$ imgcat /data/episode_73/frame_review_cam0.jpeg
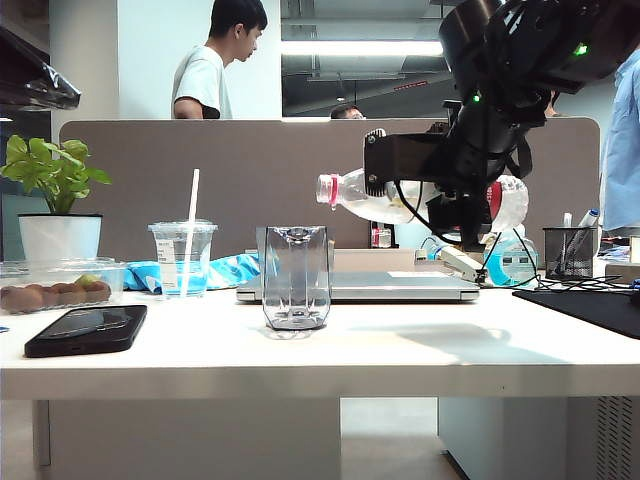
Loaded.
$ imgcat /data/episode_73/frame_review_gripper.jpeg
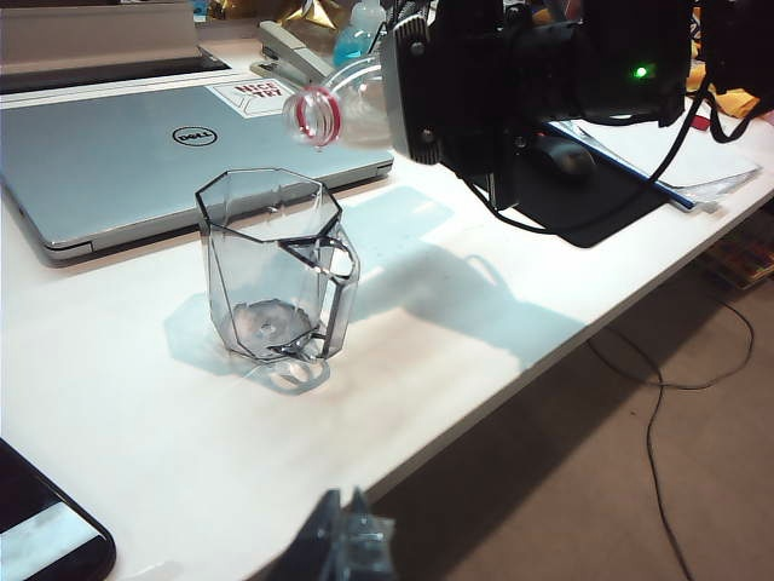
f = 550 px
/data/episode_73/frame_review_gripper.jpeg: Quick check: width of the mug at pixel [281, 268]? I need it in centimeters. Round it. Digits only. 9
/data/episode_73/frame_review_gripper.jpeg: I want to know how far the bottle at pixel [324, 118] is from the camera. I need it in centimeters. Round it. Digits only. 33
